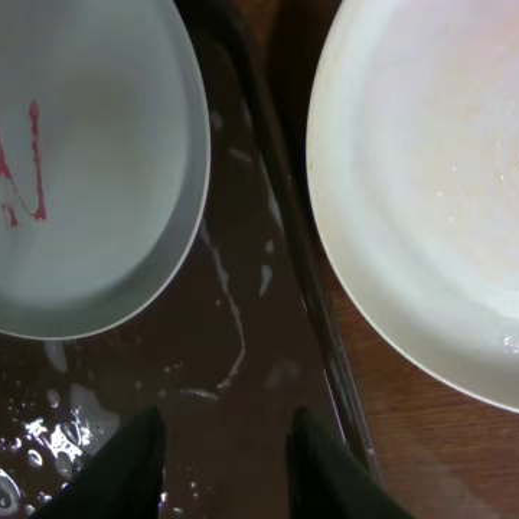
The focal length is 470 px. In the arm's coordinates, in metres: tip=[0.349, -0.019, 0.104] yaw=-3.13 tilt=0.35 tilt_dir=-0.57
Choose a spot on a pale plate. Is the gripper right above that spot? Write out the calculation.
Pale plate: at (42, 237)
Spot straight below the gripper: (300, 282)
Error right in the image ~ -0.127 m
Error up in the image ~ 0.011 m
Image right, in the arm's axes = (cos(yaw), sin(yaw)) = (cos(-3.13), sin(-3.13)) = (-1.000, -0.012)
Image up, in the arm's axes = (-sin(yaw), cos(yaw)) = (0.012, -1.000)
Move = error right * image right + error up * image up = -0.127 * (-1.000, -0.012) + 0.011 * (0.012, -1.000) = (0.127, -0.009) m
Goal = tip + move = (0.349, -0.019) + (0.127, -0.009) = (0.476, -0.028) m
Distance to move = sqrt(0.127**2 + (-0.009)**2) = 0.127 m
Lined up (within 0.02 m)? 0.127 >= 0.02, so no
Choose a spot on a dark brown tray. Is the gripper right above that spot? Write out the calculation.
Dark brown tray: at (26, 395)
Spot straight below the gripper: (300, 282)
Error right in the image ~ -0.150 m
Error up in the image ~ -0.081 m
Image right, in the arm's axes = (cos(yaw), sin(yaw)) = (cos(-3.13), sin(-3.13)) = (-1.000, -0.012)
Image up, in the arm's axes = (-sin(yaw), cos(yaw)) = (0.012, -1.000)
Move = error right * image right + error up * image up = -0.150 * (-1.000, -0.012) + (-0.081) * (0.012, -1.000) = (0.149, 0.083) m
Goal = tip + move = (0.349, -0.019) + (0.149, 0.083) = (0.498, 0.064) m
Distance to move = sqrt(0.149**2 + 0.083**2) = 0.171 m
Lined up (within 0.02 m)? 0.171 >= 0.02, so no
